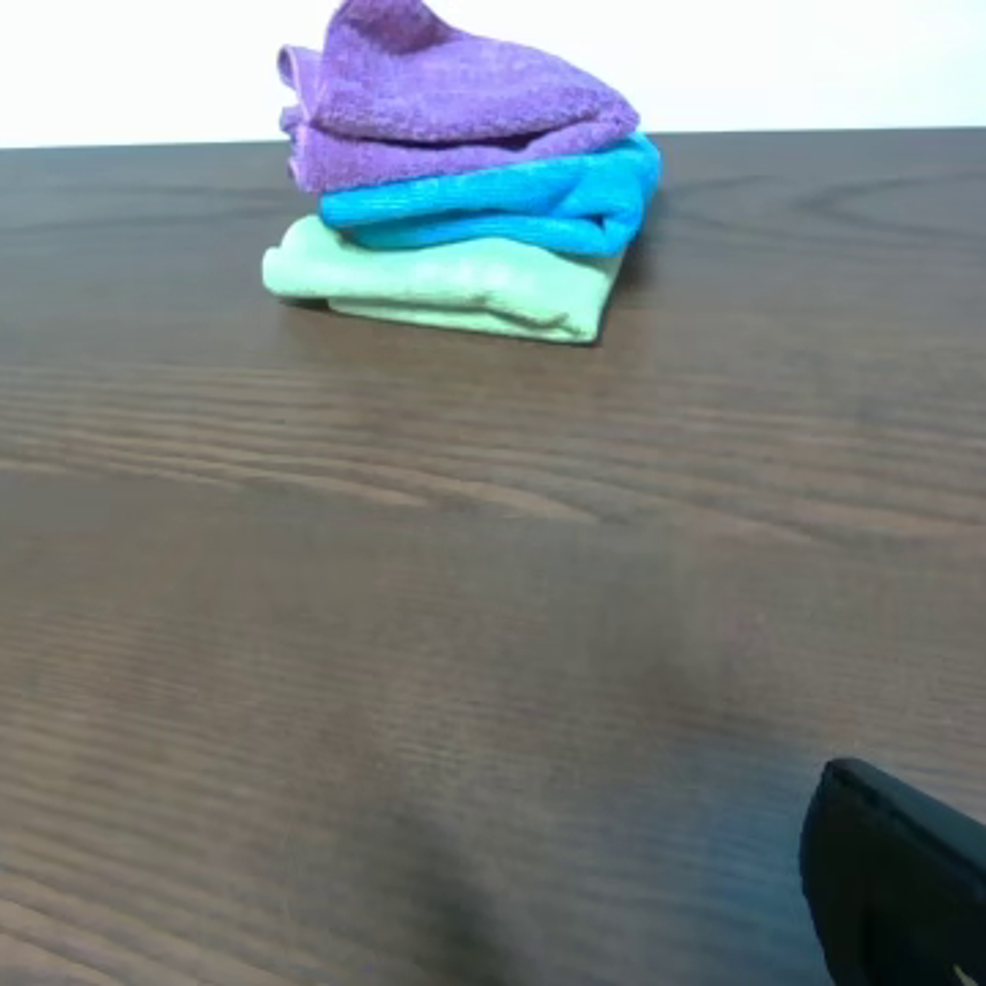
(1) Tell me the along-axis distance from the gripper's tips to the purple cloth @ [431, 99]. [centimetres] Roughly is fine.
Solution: Approx. 34 centimetres.
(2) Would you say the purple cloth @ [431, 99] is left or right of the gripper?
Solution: Right.
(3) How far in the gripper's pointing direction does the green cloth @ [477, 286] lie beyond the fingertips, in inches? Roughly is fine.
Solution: Approx. 13 inches.
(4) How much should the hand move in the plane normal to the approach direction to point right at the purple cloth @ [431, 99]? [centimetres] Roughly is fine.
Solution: Right 2 centimetres, then up 6 centimetres.
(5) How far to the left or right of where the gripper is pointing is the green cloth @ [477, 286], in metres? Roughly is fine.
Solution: Right 0.04 metres.
